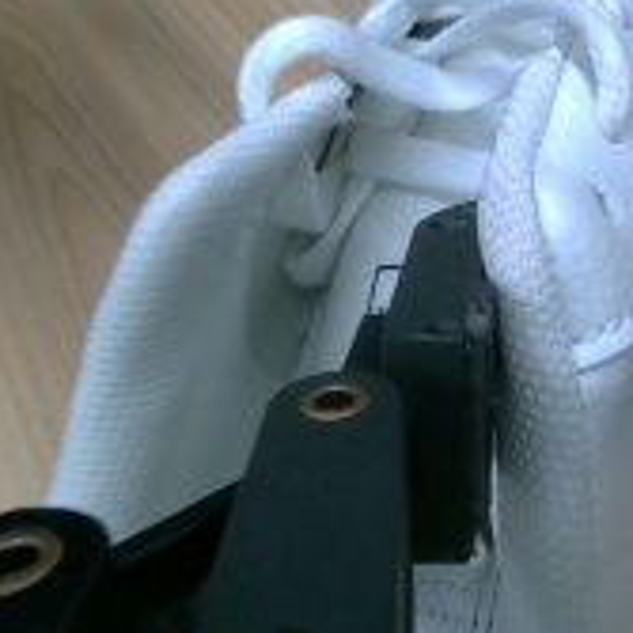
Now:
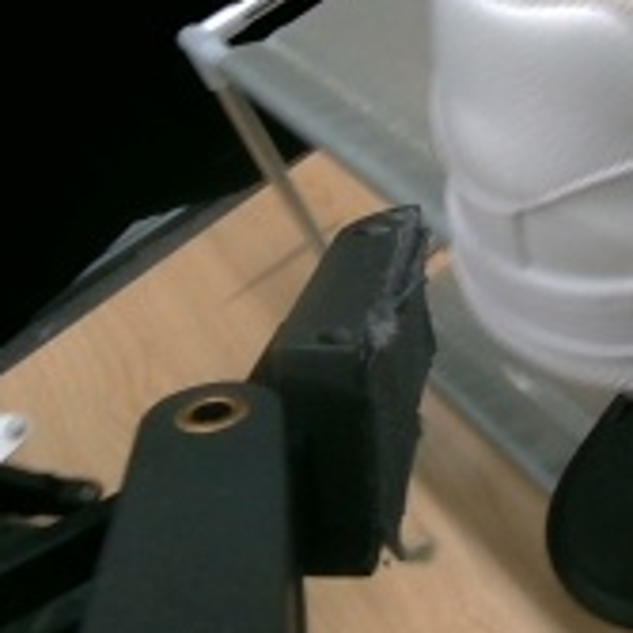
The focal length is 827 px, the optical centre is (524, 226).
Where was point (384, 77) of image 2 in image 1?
out of view
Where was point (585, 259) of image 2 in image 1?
out of view
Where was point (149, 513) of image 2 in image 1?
on the gripper
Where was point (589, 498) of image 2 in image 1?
out of view
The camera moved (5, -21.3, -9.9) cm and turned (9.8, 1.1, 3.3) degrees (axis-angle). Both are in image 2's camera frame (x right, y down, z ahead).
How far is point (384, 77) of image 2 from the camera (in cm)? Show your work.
Same point in image 1: out of view, so can't triangulate
Depth ≈ 31.0 cm
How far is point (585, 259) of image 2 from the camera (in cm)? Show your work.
Same point in image 1: out of view, so can't triangulate
Depth ≈ 16.3 cm
